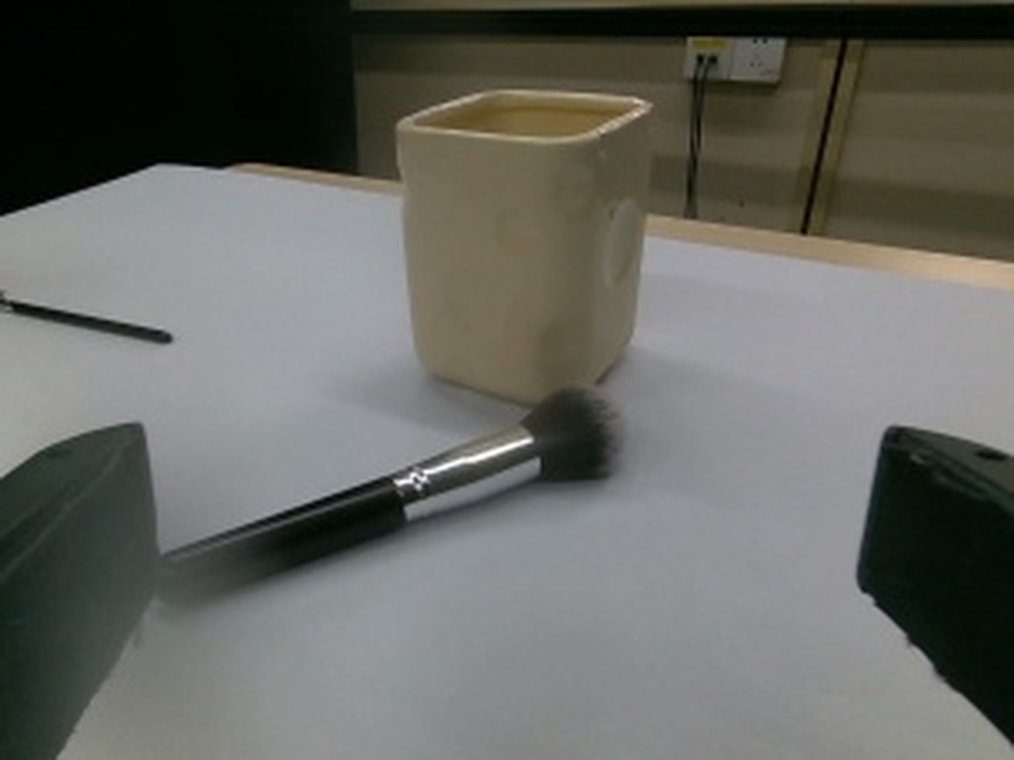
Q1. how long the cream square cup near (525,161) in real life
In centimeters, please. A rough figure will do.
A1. around 14 cm

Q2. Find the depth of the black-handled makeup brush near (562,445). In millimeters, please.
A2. around 249 mm

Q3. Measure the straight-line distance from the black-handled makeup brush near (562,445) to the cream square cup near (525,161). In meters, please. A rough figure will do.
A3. around 0.10 m

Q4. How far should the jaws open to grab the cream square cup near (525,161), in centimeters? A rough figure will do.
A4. around 10 cm

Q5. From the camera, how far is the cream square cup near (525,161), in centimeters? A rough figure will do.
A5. around 24 cm

